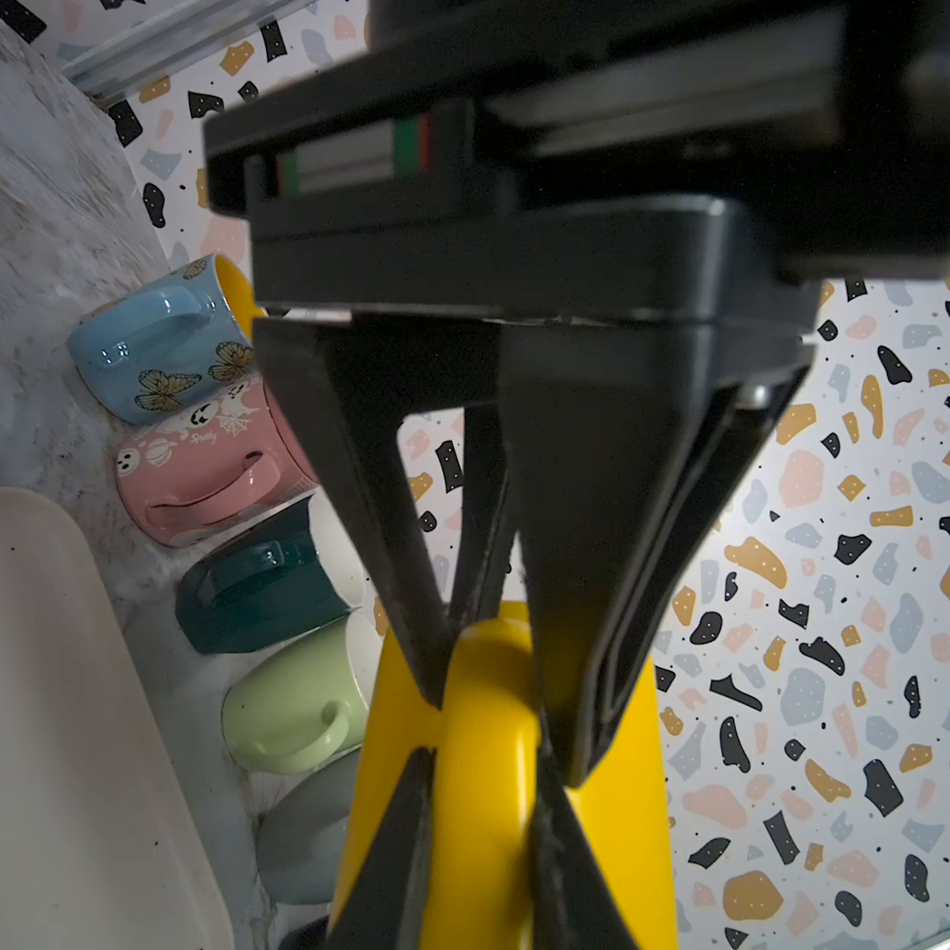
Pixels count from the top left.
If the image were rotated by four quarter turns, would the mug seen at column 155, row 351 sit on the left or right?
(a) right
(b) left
(b)
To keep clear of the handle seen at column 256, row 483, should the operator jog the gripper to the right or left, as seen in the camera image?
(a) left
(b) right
(b)
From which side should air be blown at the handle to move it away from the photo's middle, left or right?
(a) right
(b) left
(a)
